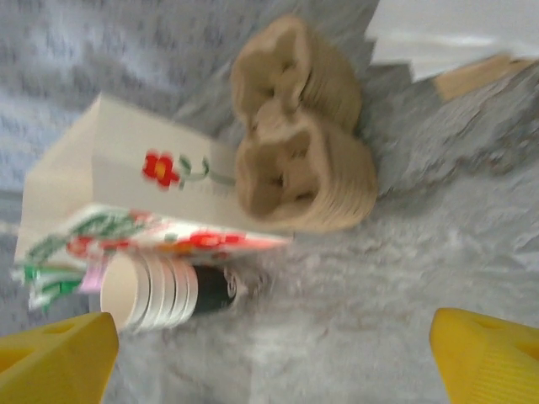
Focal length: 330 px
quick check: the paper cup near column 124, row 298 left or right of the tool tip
Left!
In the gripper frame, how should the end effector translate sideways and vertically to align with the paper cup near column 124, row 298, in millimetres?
It's 175 millimetres to the left and 198 millimetres down in the gripper's frame.
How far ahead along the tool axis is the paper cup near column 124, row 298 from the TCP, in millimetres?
It's 235 millimetres.
